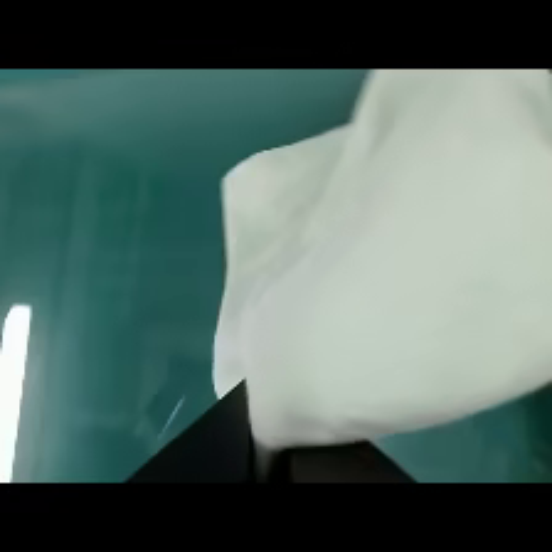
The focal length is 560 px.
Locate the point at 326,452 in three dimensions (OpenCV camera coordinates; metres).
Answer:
(0.018, 0.030, 0.115)

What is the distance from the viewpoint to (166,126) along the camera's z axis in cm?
48.6

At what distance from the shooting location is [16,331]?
527 mm

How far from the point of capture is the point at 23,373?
0.514m

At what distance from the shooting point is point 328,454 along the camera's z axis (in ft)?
0.370

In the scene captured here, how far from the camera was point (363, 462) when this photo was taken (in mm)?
111

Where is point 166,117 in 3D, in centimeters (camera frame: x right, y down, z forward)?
(-6.3, -16.3, 48.7)

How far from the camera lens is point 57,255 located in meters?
0.531

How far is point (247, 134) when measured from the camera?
1.470 feet

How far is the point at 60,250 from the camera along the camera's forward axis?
1.741 feet

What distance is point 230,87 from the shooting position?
45.6cm
